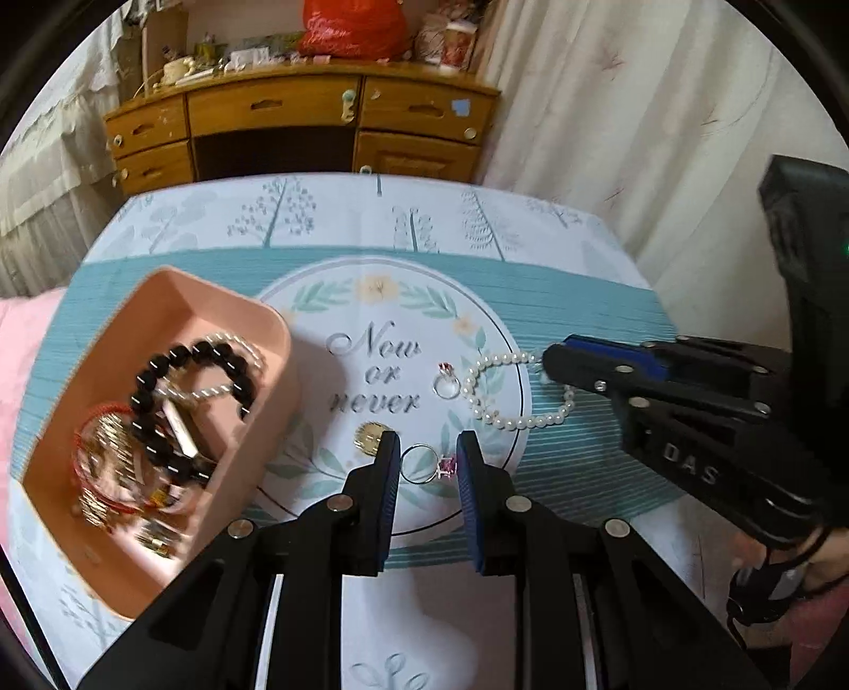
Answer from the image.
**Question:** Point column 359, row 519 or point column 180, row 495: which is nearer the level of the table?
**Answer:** Point column 180, row 495 is lower.

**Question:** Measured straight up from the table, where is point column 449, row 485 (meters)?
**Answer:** It's 0.000 meters up.

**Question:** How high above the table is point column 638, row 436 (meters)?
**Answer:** Its height is 0.099 meters.

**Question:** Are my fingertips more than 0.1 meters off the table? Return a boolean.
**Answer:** false

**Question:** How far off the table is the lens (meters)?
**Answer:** The camera is at 0.171 meters.

